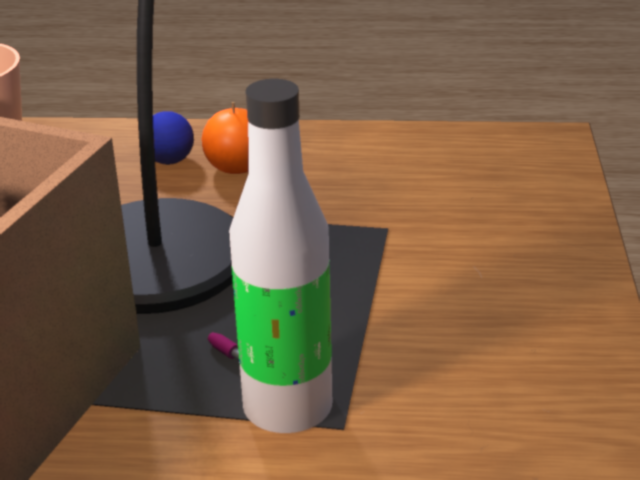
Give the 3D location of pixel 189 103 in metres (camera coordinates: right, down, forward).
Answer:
(-0.310, -0.325, 2.737)

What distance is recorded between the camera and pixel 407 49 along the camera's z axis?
2.97 metres

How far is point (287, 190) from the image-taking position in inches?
26.15

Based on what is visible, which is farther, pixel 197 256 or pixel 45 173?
pixel 197 256

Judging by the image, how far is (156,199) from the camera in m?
0.88

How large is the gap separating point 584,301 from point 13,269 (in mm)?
427

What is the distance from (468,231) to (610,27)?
228.1 centimetres

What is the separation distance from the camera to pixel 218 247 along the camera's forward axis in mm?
900

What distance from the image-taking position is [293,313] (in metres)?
0.70

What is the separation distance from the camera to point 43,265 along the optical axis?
68.7cm

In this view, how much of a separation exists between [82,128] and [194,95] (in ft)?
5.49

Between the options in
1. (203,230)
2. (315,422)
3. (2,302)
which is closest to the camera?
(2,302)

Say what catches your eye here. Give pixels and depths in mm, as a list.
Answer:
- bottle (281, 272): 678 mm

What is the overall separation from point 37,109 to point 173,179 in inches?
70.87

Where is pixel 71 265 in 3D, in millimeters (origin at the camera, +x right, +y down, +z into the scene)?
(-155, 16, 717)

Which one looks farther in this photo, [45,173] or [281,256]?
[45,173]

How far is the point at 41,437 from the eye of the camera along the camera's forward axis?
722 mm

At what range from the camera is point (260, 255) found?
0.67 metres
